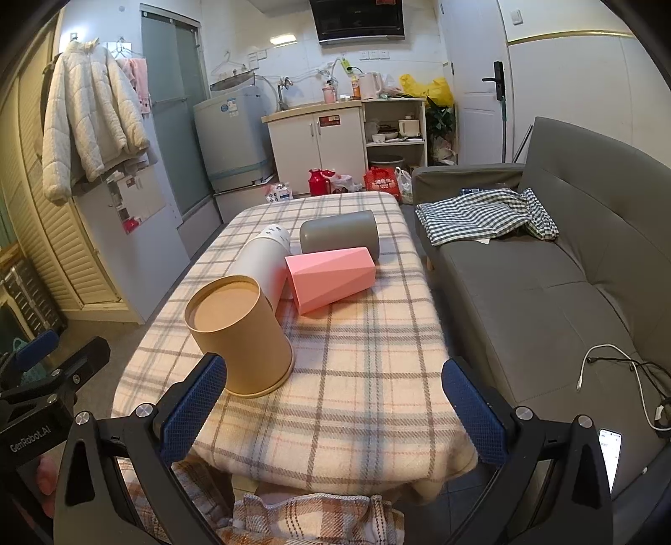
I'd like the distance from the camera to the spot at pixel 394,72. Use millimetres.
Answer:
The depth is 1611 mm.
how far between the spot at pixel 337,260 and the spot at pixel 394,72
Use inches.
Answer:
That's roughly 88.6 in.
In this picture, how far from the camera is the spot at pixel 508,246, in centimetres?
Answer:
About 69.4 cm.
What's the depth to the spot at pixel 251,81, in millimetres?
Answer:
1618 mm or so.
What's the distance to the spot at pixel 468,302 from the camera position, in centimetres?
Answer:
Roughly 56.9 cm from the viewpoint.
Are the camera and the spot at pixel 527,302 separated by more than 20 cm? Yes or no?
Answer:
yes
